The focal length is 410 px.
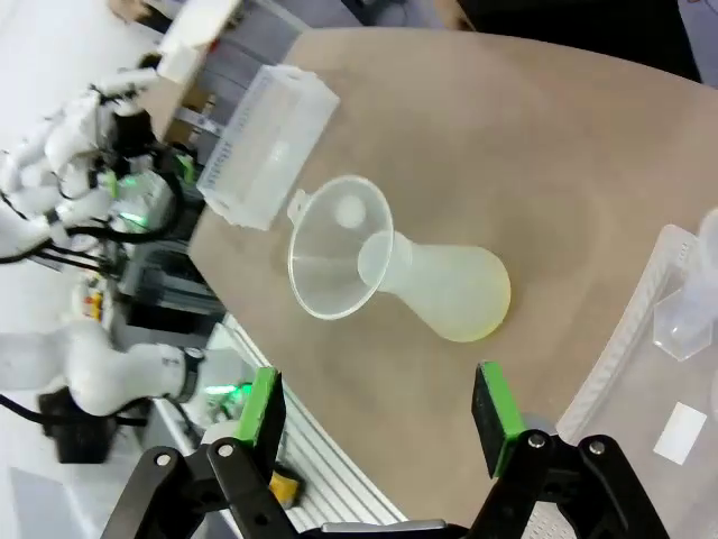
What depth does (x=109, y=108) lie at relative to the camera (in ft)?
1.43

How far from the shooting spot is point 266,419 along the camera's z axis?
0.372 feet

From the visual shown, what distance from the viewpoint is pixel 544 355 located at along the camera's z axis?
37.0cm

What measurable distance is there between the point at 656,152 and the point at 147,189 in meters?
1.94

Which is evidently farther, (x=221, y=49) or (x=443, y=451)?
(x=221, y=49)

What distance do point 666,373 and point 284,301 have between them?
530 mm

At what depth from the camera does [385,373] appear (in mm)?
484

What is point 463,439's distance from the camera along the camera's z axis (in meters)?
0.40

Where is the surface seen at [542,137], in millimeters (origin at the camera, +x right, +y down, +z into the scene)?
(206, -158, 415)

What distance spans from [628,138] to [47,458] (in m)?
3.17

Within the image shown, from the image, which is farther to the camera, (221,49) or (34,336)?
(221,49)

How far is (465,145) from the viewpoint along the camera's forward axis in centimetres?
48.1

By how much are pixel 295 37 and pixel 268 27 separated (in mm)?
609

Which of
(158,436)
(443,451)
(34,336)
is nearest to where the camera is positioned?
(443,451)

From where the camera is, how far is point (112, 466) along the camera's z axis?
2040 millimetres

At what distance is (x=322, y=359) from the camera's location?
0.55 metres

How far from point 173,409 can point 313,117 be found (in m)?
0.84

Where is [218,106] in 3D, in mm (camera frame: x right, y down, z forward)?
(-1267, -1494, 3207)

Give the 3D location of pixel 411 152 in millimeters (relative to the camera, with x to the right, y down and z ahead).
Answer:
(67, -169, 534)

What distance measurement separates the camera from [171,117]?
1.35m

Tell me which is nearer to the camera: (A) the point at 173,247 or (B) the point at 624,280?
(B) the point at 624,280

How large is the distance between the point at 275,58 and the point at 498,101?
2796 millimetres

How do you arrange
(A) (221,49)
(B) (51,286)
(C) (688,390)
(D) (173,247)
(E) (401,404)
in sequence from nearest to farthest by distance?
(C) (688,390) → (E) (401,404) → (D) (173,247) → (B) (51,286) → (A) (221,49)
